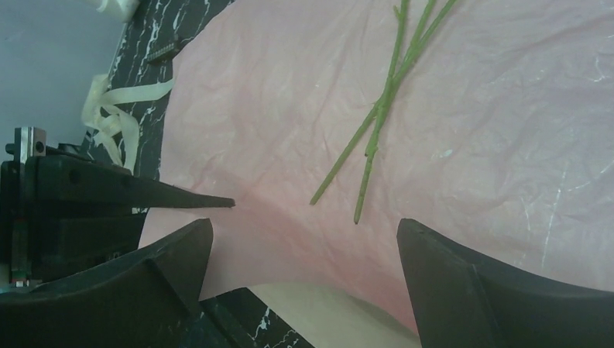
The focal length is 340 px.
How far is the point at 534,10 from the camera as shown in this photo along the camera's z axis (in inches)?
9.40

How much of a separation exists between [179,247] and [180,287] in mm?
13

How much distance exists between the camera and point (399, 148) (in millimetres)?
284

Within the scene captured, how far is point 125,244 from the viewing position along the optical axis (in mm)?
199

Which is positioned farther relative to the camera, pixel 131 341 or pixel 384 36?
pixel 384 36

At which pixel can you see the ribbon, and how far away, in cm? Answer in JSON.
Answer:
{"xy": [115, 117], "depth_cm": 53.6}

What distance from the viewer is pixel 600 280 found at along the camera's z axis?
199 millimetres

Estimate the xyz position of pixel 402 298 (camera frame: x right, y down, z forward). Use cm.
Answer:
(7.7, 10.0, 26.7)

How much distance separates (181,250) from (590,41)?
0.28m

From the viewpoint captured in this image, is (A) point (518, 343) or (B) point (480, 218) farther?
(B) point (480, 218)

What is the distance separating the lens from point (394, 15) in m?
0.30

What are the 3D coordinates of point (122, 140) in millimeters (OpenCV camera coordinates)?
(-301, -54, 547)

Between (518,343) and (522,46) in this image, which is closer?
(518,343)

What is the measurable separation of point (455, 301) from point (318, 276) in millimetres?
234

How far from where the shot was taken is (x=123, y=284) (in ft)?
0.26

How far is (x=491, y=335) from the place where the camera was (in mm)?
73

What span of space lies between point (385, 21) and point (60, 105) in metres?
0.65

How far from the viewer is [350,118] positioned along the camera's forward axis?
0.32 metres
